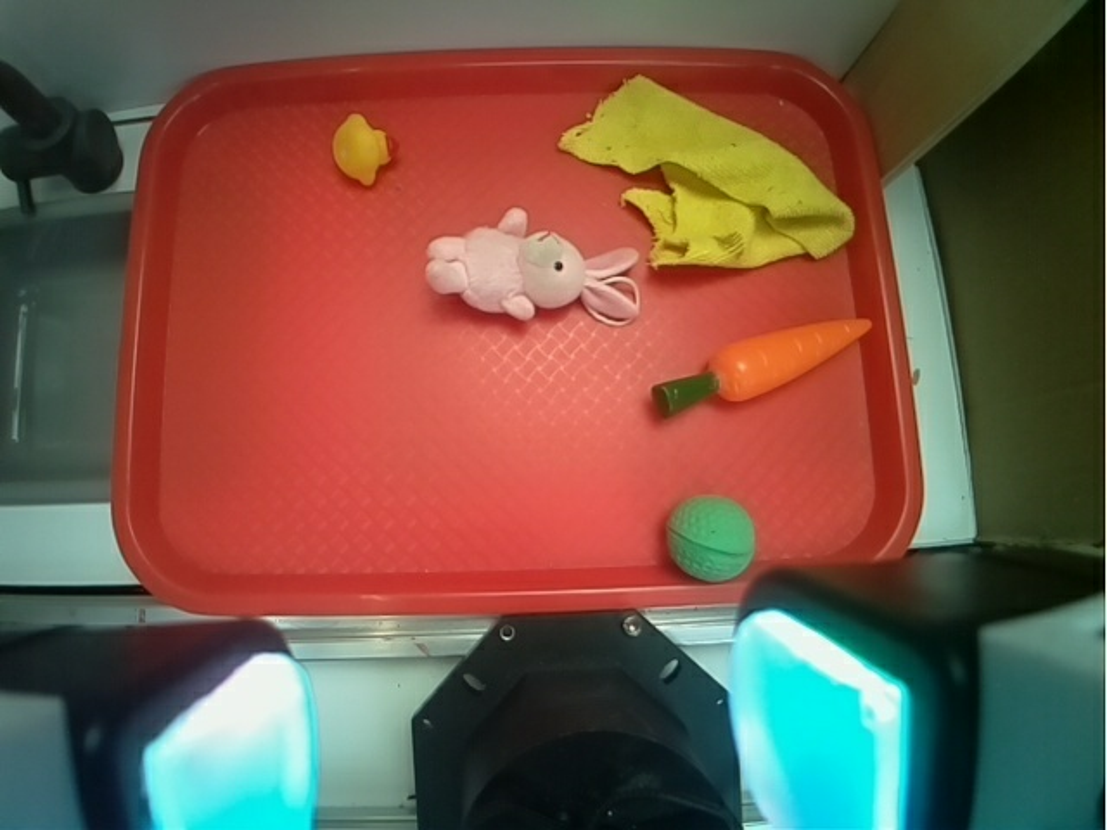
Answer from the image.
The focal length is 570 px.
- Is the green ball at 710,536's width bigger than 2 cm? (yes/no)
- Yes
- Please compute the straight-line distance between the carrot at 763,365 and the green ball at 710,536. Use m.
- About 0.092 m
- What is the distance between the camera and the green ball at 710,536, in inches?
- About 10.5 in
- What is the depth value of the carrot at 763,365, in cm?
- About 28.8 cm
